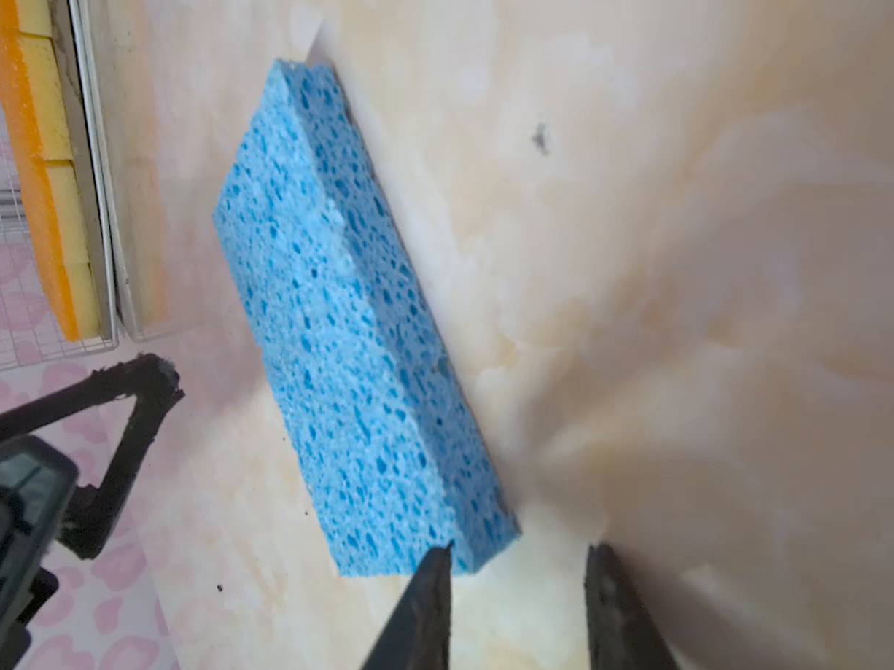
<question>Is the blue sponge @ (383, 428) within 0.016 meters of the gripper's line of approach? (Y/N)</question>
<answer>N</answer>
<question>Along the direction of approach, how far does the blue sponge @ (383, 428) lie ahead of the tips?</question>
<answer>2.8 centimeters</answer>
